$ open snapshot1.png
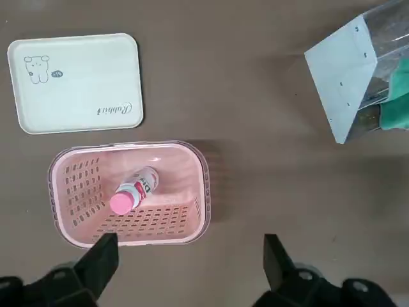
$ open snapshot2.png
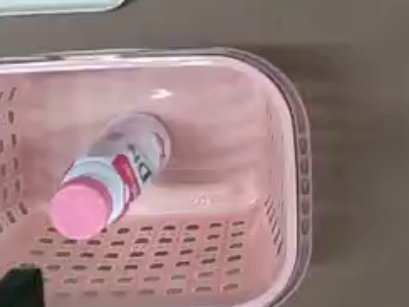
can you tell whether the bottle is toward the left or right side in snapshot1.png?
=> left
